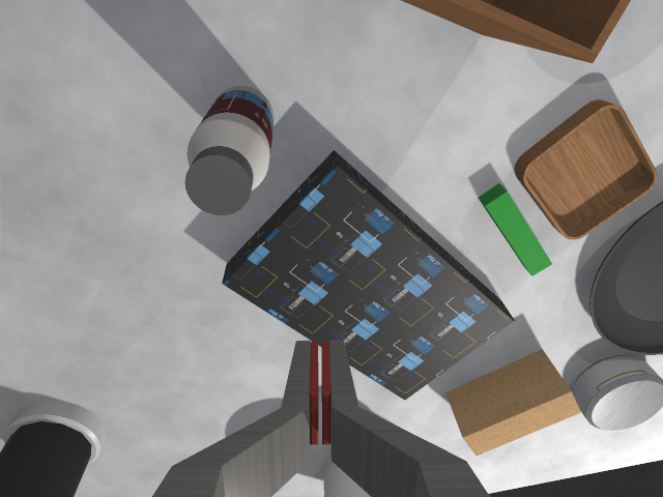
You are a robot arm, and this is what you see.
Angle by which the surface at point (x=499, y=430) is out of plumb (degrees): 90
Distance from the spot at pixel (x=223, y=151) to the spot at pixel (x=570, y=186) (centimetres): 28.8
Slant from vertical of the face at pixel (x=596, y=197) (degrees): 90
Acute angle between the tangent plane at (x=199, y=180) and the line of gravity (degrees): 90
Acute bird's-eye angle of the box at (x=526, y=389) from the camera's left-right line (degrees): 31
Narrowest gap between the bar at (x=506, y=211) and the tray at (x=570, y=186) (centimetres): 1.3
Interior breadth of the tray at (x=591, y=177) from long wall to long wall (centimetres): 7.6
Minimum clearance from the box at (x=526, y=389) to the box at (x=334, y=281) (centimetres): 5.9
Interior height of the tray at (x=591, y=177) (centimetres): 1.4
